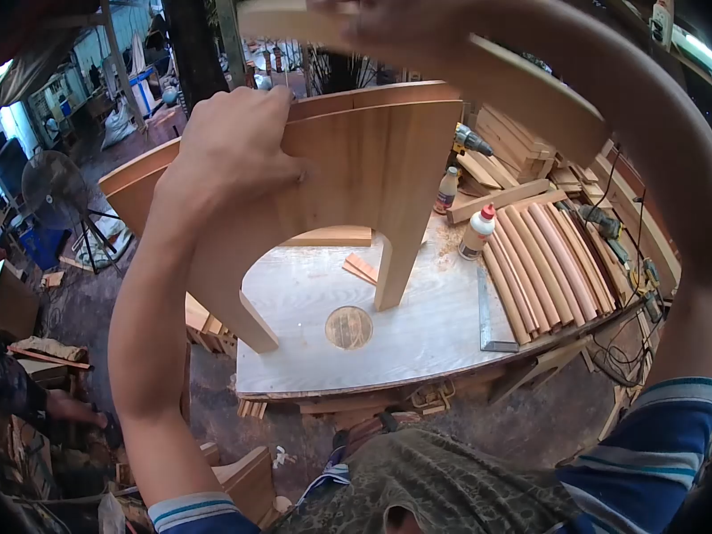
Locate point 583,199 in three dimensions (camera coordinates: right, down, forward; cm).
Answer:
(109.9, -31.7, 95.0)

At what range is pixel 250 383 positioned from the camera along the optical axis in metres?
0.574

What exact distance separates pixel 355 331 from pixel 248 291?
30.9 cm

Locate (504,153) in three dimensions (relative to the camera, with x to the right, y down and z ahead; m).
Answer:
(0.616, -0.465, 0.943)

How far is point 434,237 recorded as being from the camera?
0.814m

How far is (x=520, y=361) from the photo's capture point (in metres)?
1.160

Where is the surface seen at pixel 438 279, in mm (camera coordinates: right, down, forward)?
(229, 35, 736)

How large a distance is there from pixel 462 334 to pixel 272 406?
1111mm

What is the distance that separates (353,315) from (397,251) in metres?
0.279

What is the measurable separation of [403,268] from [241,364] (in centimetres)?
44.1

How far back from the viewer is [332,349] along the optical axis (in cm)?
63.1

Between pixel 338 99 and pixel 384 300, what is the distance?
0.472m

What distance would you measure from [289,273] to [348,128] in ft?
1.831

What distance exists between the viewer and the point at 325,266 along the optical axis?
759mm

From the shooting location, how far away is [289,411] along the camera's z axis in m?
1.263

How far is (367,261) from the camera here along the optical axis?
2.446 feet

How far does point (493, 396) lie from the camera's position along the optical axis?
4.070 feet

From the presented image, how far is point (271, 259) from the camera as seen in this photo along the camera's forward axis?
30.14 inches
